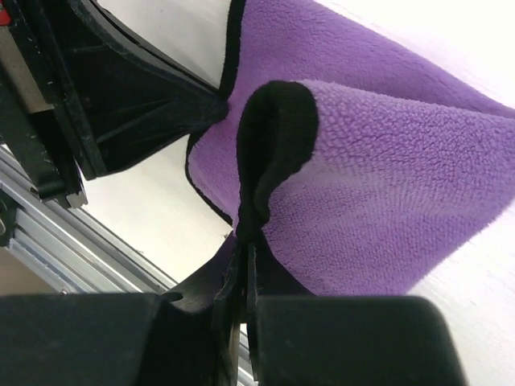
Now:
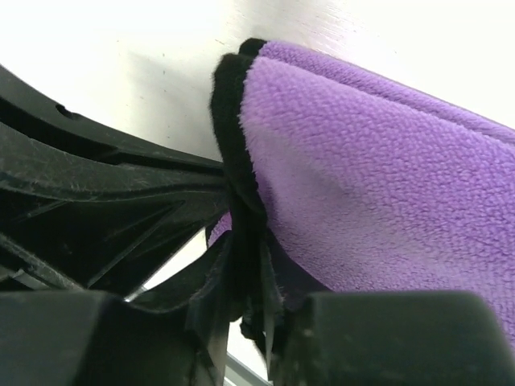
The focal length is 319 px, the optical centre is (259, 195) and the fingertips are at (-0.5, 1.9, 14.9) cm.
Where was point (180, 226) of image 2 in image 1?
[171, 125]
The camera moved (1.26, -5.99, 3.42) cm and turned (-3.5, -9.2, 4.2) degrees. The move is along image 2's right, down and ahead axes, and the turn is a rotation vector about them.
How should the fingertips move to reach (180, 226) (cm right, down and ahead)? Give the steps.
Same point in image 1: (171, 125)
Lens distortion: small
Corrected for the turn = (171, 125) rotated by (3.5, 9.2, -4.2) degrees = (218, 112)
Disparity in y = 112 - 226 = -114 px
Pixels from centre = 112 - 195 = -83 px
Depth = (focal length * move down - pixels from centre * move ahead) / disparity = (319 * (-5.99) - (-83) * 3.42) / (-114) = (-1910.81 - (-283.86)) / (-114) = -1626.95 / (-114) = 14.3 cm
Right of the camera = (x - centre x) * depth / focal length = (180 - 259) * 14.3 / 319 = -3.5 cm
Down from the camera = (y - centre y) * depth / focal length = (226 - 195) * 14.3 / 319 = 1.4 cm
Offset = (right, down, depth) - fingertips = (-3.5, 1.4, 14.3) - (-0.5, 1.9, 14.9) = (-3.0, -0.5, -0.6) cm
Is that point where the fingertips would close? maybe
